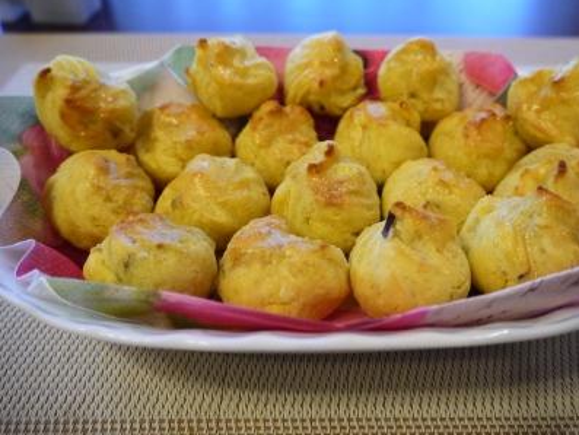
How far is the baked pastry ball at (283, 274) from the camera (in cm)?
19.3
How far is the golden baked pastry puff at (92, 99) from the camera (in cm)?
27.1
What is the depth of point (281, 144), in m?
0.23
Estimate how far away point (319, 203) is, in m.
0.20
